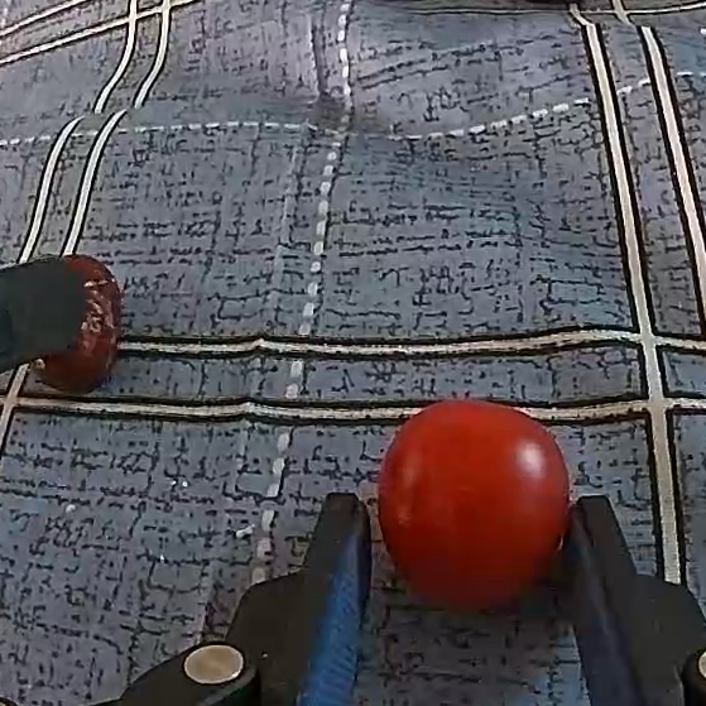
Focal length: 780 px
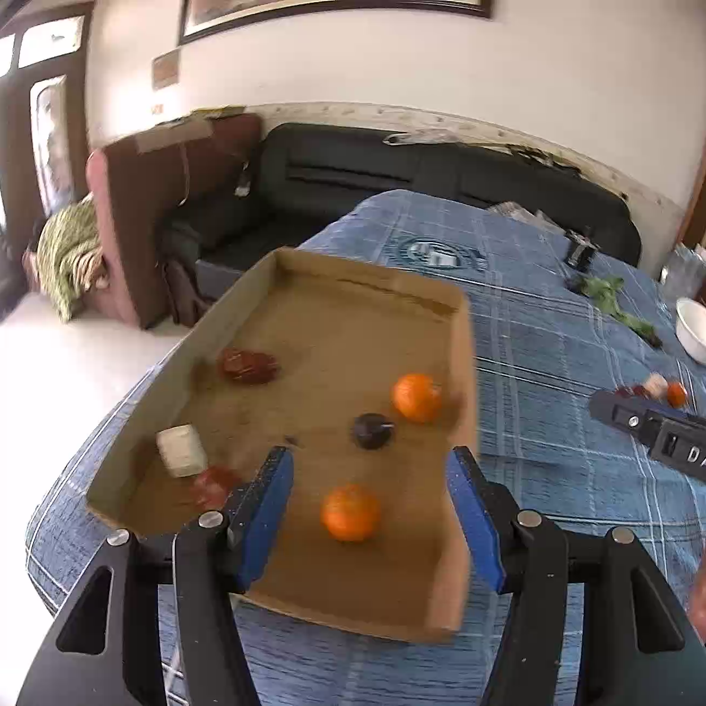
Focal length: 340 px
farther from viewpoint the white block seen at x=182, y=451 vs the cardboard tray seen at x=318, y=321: cardboard tray
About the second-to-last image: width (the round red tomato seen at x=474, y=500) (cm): 2.9
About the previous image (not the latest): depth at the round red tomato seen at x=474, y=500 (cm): 10.9
